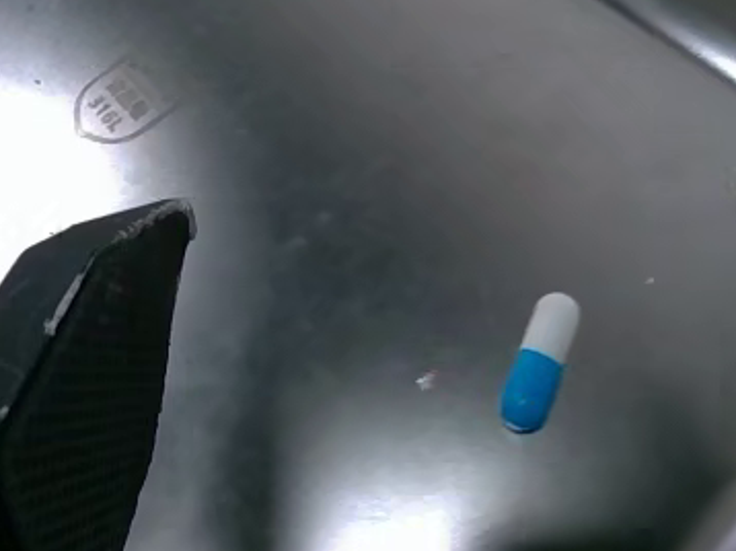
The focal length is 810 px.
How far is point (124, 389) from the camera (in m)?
0.077
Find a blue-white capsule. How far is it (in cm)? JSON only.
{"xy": [552, 325], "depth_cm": 12.8}
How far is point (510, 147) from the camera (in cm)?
14.9
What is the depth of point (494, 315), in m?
0.131
